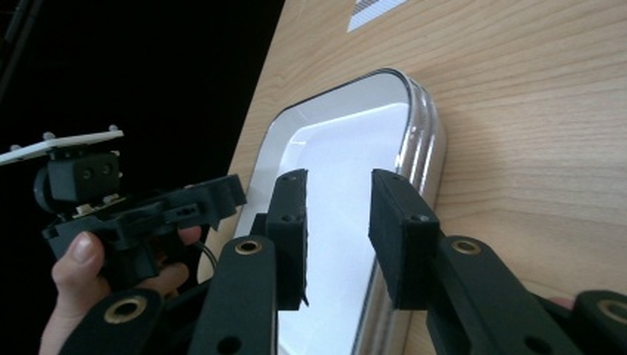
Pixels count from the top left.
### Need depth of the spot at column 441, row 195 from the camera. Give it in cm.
13.5 centimetres

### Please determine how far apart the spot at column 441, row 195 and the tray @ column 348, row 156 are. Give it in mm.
67 millimetres

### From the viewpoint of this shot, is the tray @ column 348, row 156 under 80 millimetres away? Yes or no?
No

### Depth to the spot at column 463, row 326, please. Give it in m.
0.061 metres

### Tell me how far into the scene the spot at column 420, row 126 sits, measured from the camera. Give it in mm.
122 millimetres

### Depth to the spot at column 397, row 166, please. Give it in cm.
11.0 centimetres

